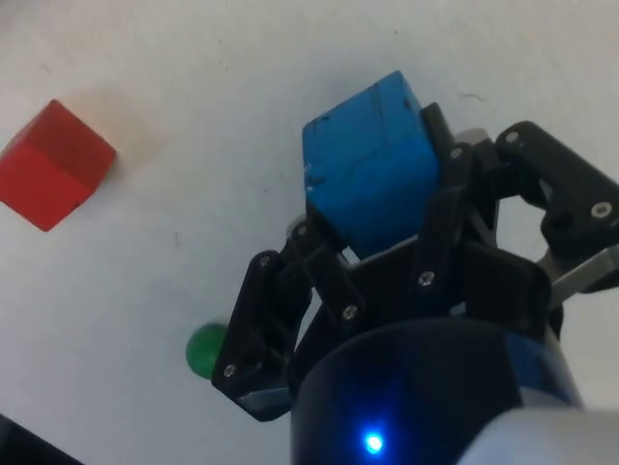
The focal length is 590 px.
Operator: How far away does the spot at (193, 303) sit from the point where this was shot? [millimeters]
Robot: 484 mm from the camera.
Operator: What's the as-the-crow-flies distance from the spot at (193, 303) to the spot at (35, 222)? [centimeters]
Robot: roughly 15.3 cm
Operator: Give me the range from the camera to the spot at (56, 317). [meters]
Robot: Estimated at 0.497 m.
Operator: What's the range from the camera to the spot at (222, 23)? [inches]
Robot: Roughly 13.1 in.
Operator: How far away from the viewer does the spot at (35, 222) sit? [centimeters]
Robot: I'd say 36.6 cm.
